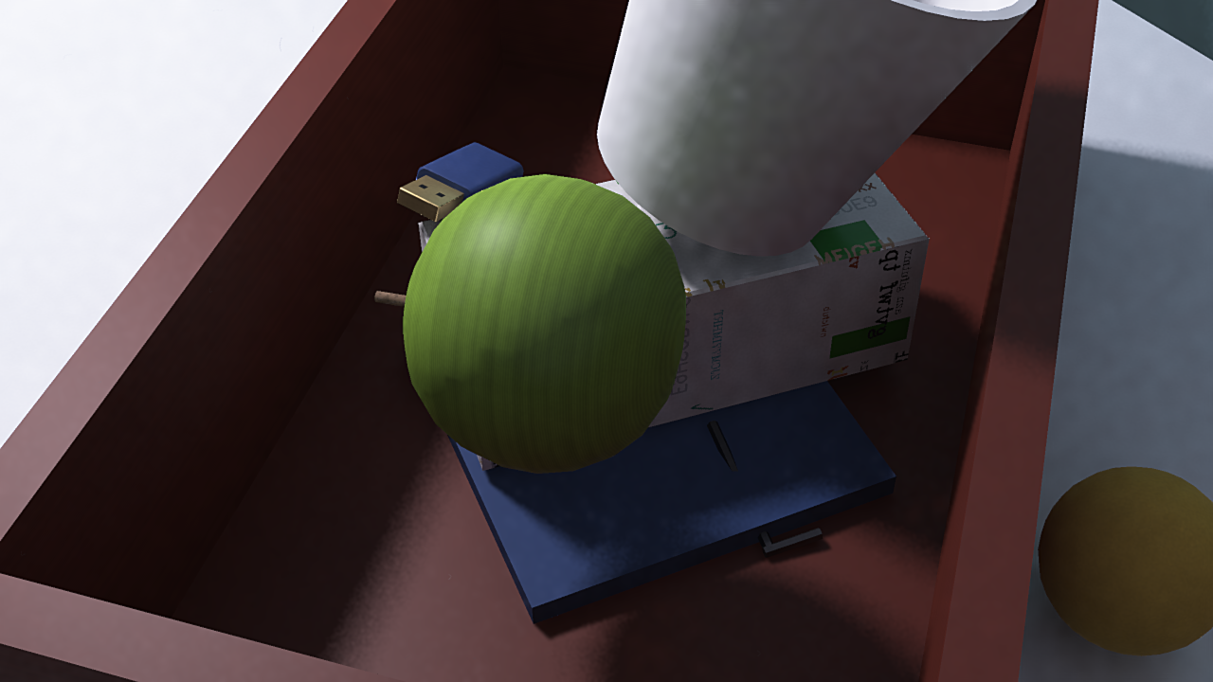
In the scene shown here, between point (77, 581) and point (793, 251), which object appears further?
point (793, 251)

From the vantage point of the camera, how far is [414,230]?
442mm

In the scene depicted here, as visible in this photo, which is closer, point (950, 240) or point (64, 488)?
point (64, 488)

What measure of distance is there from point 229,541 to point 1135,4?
2.354ft

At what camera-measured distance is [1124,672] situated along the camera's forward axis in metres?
0.334

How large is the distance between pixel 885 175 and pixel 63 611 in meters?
0.289

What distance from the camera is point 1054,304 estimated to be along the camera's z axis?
12.28 inches

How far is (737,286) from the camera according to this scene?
0.350 metres

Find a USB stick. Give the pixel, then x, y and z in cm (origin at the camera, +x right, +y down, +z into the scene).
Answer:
(456, 180), at (-3.8, -4.1, 36.7)

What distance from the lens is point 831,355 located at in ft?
1.242

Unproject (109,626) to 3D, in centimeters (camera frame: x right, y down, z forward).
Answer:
(-8.9, 5.1, 25.8)

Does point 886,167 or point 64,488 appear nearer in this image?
point 64,488

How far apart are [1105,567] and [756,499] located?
85 mm

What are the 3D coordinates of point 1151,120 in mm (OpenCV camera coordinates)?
(181, -73, 479)

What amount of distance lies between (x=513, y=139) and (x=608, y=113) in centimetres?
13.3

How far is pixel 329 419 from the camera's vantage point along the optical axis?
0.388 m

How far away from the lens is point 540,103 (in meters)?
0.486

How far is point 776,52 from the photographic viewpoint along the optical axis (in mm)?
295
